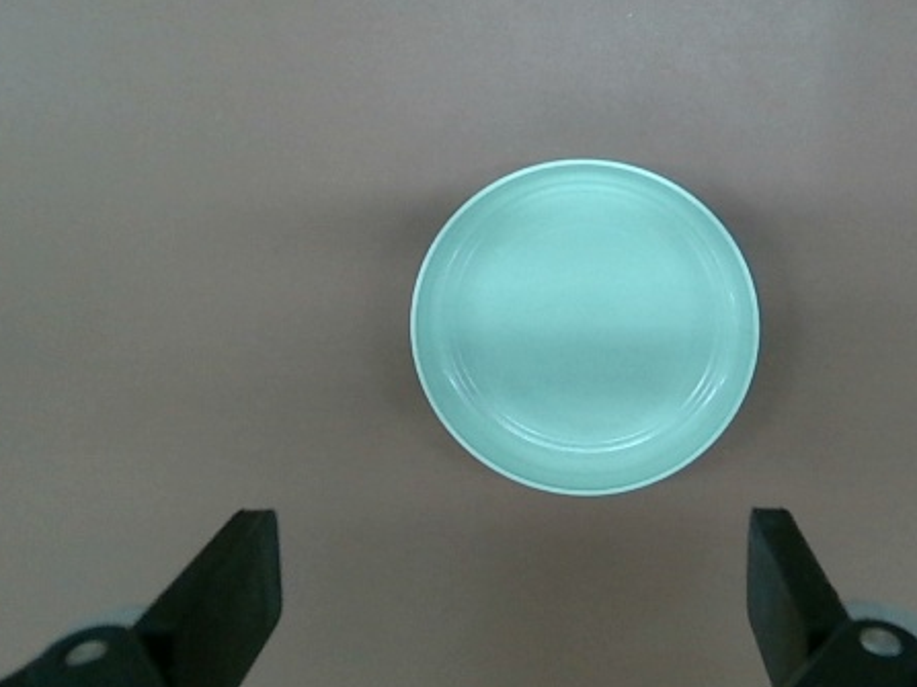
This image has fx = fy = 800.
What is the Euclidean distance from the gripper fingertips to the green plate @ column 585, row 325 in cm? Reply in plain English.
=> The green plate @ column 585, row 325 sits 31.3 cm from the gripper's fingertips.
